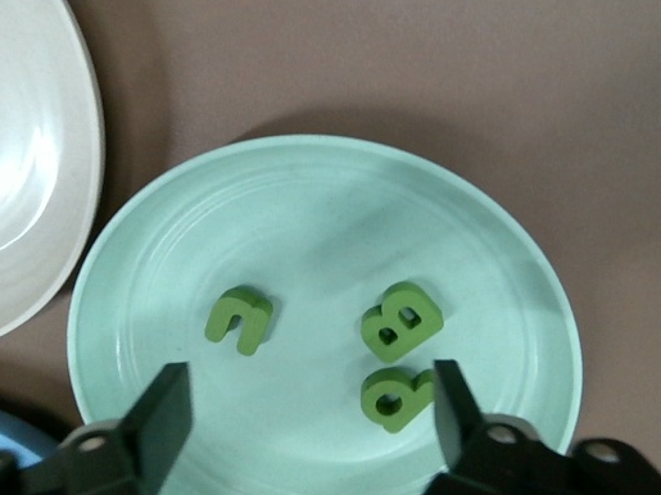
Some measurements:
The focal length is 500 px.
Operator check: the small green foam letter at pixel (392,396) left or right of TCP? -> right
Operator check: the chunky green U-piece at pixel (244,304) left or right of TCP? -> left
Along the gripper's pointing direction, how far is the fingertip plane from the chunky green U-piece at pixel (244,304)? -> around 4.2 cm
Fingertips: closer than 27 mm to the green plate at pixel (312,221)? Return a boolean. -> false
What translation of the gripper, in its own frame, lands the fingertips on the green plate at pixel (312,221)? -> left by 0.2 cm, up by 4.5 cm, forward by 3.9 cm
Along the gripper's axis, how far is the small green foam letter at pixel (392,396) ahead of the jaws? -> around 4.7 cm
